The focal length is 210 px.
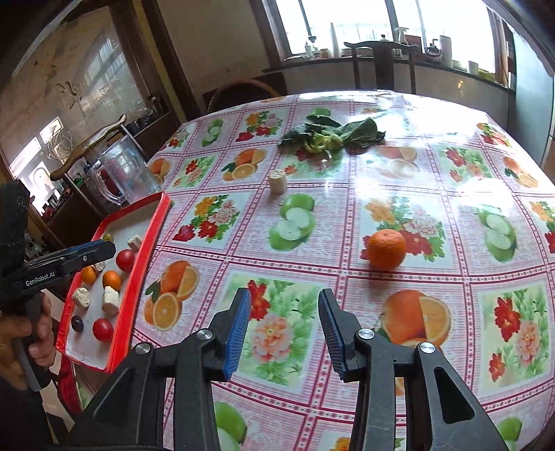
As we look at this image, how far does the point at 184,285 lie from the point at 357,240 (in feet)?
0.63

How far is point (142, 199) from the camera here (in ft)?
1.09

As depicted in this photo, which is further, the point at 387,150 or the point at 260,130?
the point at 260,130

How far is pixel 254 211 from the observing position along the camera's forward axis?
26.9cm

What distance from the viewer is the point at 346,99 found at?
0.37 metres

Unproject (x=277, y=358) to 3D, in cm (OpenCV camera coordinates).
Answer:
(-0.4, 9.4, 15.0)

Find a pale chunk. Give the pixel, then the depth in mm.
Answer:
(278, 180), 261 mm

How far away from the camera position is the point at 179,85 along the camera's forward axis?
1282 millimetres

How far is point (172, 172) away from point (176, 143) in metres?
0.09

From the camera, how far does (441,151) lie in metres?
0.24

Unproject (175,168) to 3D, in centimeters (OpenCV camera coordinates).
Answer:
(-24.6, -16.2, 42.9)

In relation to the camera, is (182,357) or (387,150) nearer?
(182,357)

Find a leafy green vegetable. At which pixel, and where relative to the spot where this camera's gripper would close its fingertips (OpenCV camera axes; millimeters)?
(330, 135), offset (71, -193, 163)

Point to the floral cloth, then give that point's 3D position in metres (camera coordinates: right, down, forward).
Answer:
(347, 207), at (0.073, -0.035, 0.234)

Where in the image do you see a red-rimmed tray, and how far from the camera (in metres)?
(152, 239), 0.268 metres

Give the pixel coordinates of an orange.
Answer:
(387, 249)

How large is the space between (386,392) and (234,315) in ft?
0.23

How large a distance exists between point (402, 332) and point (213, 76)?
6.568ft

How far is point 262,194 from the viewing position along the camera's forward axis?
0.29 meters

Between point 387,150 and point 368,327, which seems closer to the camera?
point 368,327

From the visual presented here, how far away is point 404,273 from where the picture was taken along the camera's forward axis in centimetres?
16.7

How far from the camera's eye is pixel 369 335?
7.4 centimetres
